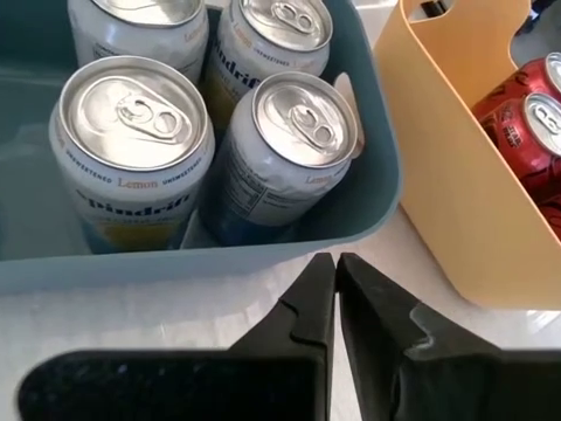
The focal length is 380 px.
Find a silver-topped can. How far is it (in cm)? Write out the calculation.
Pixel: (156, 29)
Opposite edges: (75, 42), (206, 42)
Span in pixels = 206 - 75 = 131 px
Physical span ≈ 5.8 cm
Depth = focal length × physical span / span in pixels = 380 × 5.8 / 131 = 16.8 cm
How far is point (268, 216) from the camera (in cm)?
20.0
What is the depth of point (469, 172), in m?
0.263
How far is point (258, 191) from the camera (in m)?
0.182
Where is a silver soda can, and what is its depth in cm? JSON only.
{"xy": [132, 138], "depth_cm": 13.5}
